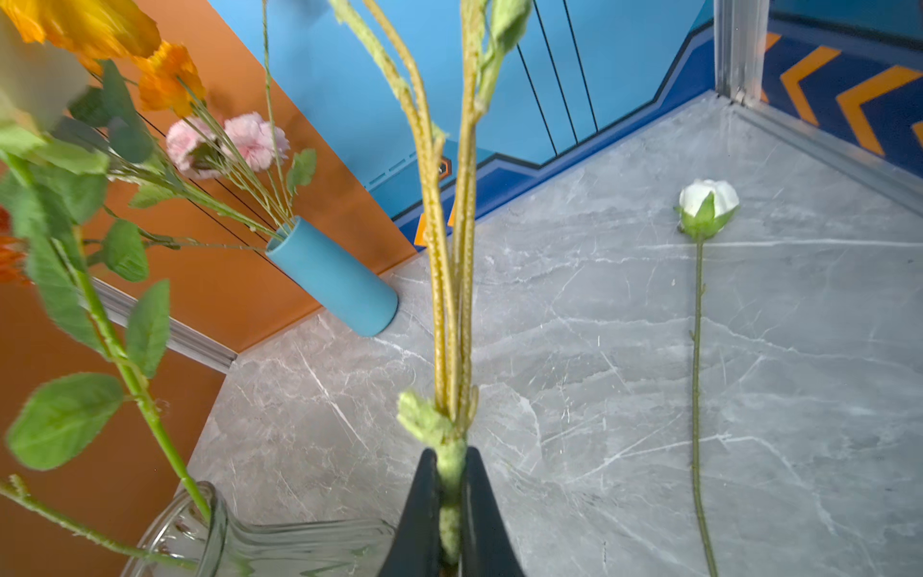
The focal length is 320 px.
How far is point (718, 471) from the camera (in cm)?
25.3
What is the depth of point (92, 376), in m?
0.14
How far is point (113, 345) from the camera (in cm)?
15.7
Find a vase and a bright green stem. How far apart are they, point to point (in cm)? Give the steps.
Vase: at (351, 291), depth ≈ 51.5 cm
Bright green stem: at (700, 243), depth ≈ 35.6 cm
Difference in the image plane ≈ 43.7 cm
Depth difference = 51.5 - 35.6 = 15.9 cm
Straight-line distance = sqrt(difference in the image plane^2 + depth difference^2) = sqrt(43.7^2 + 15.9^2) = 46.5 cm
